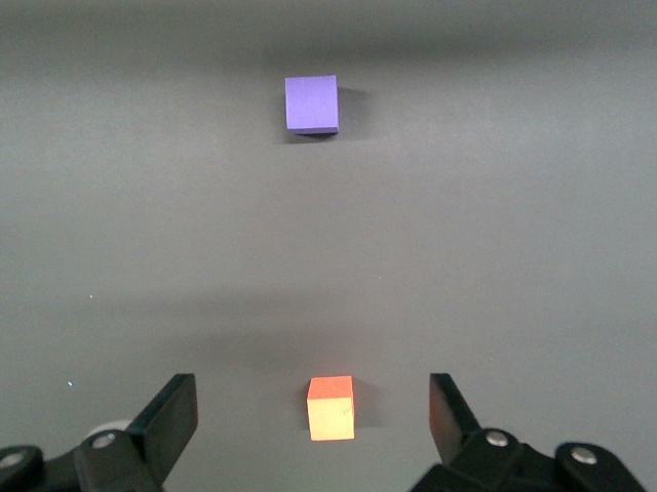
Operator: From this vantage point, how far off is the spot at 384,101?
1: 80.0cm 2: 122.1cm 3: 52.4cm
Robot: 3
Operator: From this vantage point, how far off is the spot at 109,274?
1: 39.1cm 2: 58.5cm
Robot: 2
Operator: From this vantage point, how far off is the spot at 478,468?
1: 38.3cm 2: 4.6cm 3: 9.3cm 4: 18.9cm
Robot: 3
